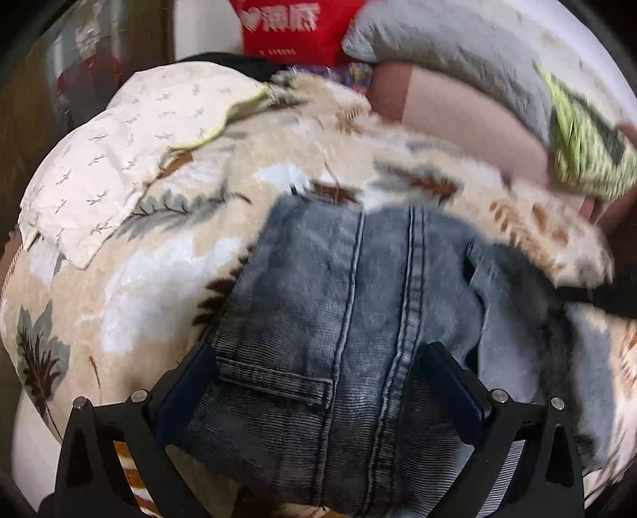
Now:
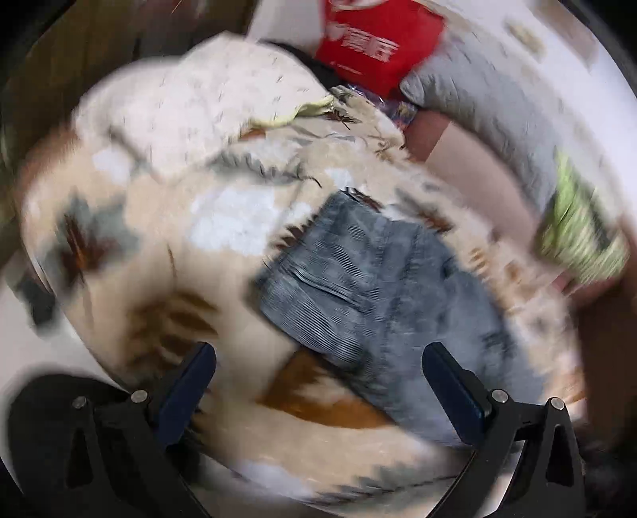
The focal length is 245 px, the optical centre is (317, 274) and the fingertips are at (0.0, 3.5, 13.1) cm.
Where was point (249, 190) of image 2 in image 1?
[163, 243]
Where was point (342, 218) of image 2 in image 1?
[284, 238]
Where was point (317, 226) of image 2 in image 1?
[251, 264]
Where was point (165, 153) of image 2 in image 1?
[71, 235]
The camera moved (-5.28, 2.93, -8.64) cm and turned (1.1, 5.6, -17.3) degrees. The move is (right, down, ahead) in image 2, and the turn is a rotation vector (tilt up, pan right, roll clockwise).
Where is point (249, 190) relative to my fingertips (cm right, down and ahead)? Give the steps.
In image 1: (163, 243)
Lens distortion: too large to triangulate
Depth ≈ 23.8 cm
Right of the camera ≈ -7.0 cm
Down from the camera ≈ -8.7 cm
From the fingertips = (right, down, depth) − fingertips = (-7.0, -8.7, 23.8) − (0.0, 3.5, 13.1) = (-7.0, -12.2, 10.7) cm
Between the fingers? no
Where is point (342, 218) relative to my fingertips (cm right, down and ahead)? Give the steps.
In image 1: (284, 238)
Lens distortion: small
With the camera's turn undone = (284, 238) rotated by (-1.1, -5.6, 17.3) degrees = (271, 230)
Shift in x = 271 − 342 = -71 px
Pixels from centre = 271 − 317 = -46 px
Depth = (focal length × move right − pixels from centre × move ahead) / shift = (245 × (-5.28) − (-46) × (-8.64)) / (-71) = (-1293.6 − 397.44) / (-71) = -1691.04 / (-71) = 23.8 cm
Right of the camera = (x − centre x) × depth / focal length = (342 − 317) × 23.8 / 245 = 2.4 cm
Down from the camera = (y − centre y) × depth / focal length = (218 − 274) × 23.8 / 245 = -5.4 cm
From the fingertips = (right, down, depth) − fingertips = (2.4, -5.4, 23.8) − (0.0, 3.5, 13.1) = (2.4, -8.9, 10.7) cm
Between the fingers? no
